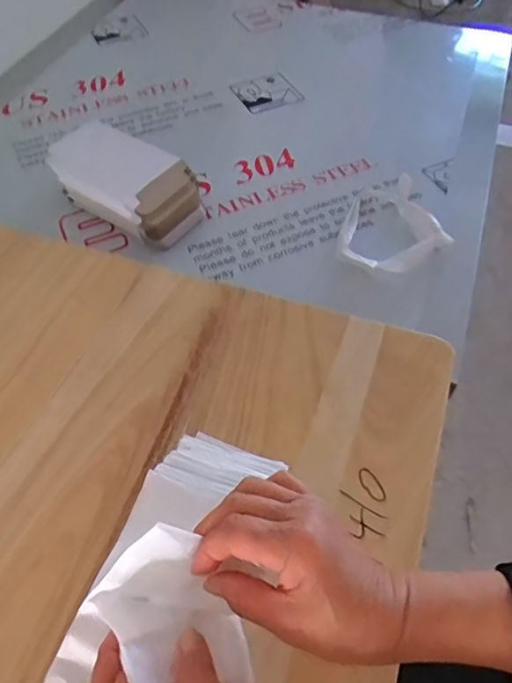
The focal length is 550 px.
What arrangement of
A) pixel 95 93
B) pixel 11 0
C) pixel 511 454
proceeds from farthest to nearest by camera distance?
pixel 11 0
pixel 511 454
pixel 95 93

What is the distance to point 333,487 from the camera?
16.45 inches

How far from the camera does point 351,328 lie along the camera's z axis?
0.509m

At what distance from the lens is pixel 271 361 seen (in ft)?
1.622

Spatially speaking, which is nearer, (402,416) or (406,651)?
(406,651)

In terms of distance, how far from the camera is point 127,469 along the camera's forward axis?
16.96 inches

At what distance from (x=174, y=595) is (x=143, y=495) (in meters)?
0.076

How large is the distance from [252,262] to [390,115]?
22.99 inches

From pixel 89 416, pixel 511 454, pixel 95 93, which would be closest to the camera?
pixel 89 416

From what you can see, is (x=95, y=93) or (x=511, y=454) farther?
(x=511, y=454)

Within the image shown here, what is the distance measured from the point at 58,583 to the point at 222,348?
0.230 meters

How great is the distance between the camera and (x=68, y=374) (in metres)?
0.478

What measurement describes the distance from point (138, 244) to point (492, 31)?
0.781m

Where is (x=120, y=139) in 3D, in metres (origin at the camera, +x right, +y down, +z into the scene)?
(-0.173, -0.257, 0.694)

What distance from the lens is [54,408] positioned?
460 mm

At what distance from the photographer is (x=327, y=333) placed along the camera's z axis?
1.666 feet

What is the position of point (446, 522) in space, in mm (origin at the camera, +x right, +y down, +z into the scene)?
(313, 297, 897)

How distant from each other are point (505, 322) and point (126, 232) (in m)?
0.827

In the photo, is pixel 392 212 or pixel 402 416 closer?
pixel 402 416

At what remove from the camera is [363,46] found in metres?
1.006

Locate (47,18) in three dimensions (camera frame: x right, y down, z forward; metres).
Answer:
(-0.452, -0.701, 1.187)

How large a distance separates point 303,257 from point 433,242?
15.1 cm

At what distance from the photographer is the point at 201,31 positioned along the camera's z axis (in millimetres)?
1008
